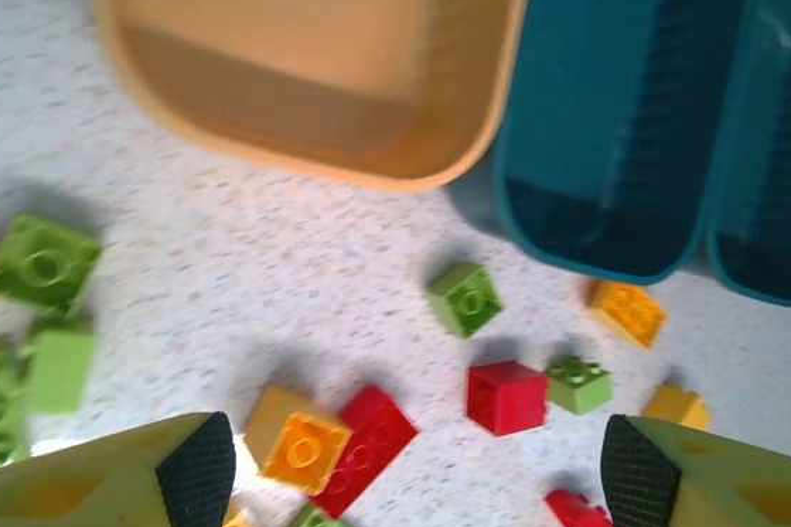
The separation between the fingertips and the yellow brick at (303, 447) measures 17.3 centimeters.
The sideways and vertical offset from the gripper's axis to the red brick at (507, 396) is 5.1 centimeters to the right and 15.0 centimeters down.
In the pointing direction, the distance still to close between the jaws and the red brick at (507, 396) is 17.4 centimeters.
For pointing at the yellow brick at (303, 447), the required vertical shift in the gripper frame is down.
